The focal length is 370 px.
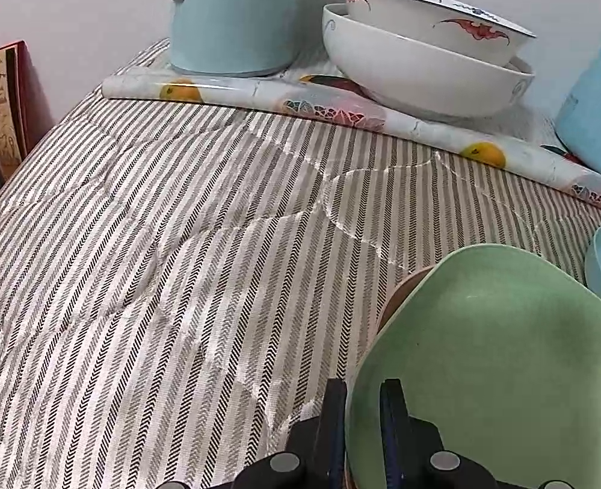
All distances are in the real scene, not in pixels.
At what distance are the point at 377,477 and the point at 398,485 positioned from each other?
0.121ft

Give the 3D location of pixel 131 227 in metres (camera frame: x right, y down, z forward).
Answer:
(-0.100, -0.013, 0.203)

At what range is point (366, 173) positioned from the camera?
0.246m

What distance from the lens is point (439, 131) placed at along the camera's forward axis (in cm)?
26.1

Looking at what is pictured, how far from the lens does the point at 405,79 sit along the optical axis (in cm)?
24.2

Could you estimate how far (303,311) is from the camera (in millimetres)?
176

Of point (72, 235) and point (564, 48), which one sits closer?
point (72, 235)

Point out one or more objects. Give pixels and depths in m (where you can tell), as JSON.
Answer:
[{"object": "striped quilt", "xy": [157, 270], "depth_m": 0.186}, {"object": "brown plate", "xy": [398, 294]}]

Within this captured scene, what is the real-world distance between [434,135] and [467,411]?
0.679 feet

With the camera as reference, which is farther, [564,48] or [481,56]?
[564,48]

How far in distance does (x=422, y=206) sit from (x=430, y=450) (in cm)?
17.9

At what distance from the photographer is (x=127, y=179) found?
228 mm

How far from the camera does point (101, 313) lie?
6.54 inches

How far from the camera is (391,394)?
0.327 ft

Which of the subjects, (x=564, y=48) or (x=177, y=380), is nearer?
(x=177, y=380)

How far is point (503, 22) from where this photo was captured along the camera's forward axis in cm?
28.8

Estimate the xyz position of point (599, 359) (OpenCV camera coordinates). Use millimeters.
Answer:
(140, 51, 127)

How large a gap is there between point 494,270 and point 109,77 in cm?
34.2
